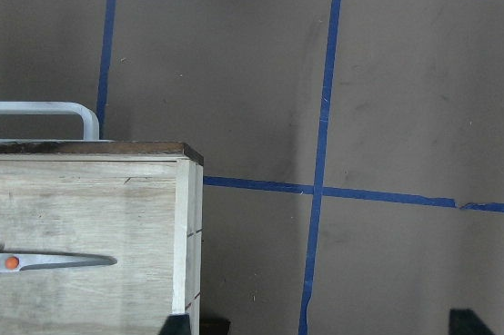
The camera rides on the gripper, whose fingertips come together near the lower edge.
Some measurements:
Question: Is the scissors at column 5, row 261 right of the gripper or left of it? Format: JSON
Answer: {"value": "left"}

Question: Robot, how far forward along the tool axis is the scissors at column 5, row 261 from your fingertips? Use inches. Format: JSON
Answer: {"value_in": 6.9}

